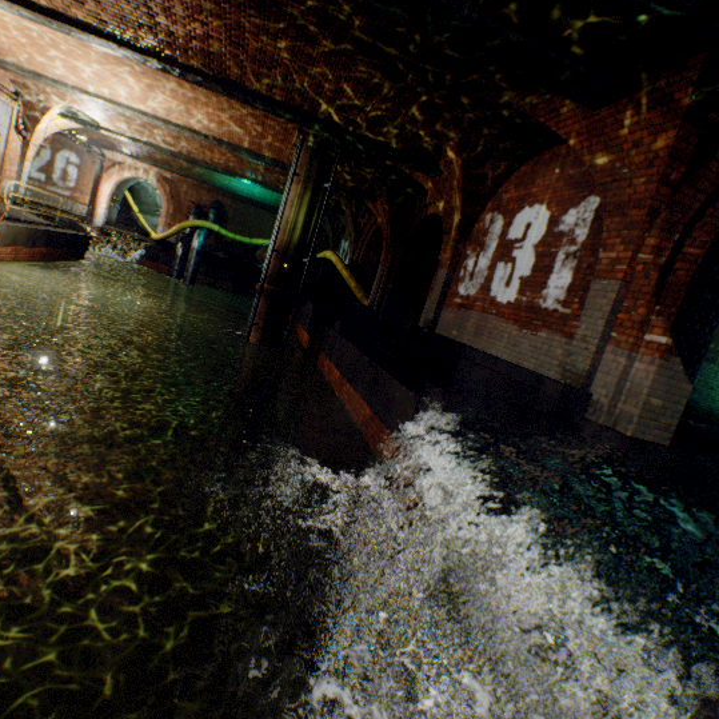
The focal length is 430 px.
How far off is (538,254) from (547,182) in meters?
1.45

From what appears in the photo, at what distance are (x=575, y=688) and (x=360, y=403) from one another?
522 centimetres

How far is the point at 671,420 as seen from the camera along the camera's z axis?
18.6 feet

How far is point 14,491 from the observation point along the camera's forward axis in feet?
29.7

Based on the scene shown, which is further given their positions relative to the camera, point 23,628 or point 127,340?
point 127,340

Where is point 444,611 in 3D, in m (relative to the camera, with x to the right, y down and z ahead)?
(0.85, 2.55, 4.55)

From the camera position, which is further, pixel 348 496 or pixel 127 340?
pixel 127 340

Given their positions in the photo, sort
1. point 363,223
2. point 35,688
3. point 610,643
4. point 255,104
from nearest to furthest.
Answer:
1. point 610,643
2. point 35,688
3. point 255,104
4. point 363,223

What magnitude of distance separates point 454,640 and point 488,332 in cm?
561

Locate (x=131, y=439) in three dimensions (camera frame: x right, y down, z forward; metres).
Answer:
(-7.22, 2.50, 13.20)

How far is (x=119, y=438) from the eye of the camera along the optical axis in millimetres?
13040

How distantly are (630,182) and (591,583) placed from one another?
4956 mm

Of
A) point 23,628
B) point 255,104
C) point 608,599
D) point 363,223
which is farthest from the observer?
point 363,223

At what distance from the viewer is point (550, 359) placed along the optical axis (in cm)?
696

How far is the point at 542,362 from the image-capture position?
711 cm

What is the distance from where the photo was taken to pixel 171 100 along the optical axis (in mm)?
11221

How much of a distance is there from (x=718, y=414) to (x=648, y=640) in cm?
1480

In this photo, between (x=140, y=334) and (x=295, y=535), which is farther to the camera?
(x=140, y=334)

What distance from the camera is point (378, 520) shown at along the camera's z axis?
616 centimetres

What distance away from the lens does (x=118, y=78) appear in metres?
10.6

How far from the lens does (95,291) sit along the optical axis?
2411 centimetres

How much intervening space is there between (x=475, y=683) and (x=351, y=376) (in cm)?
539

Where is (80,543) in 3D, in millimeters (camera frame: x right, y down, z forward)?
(-5686, 3722, 8569)
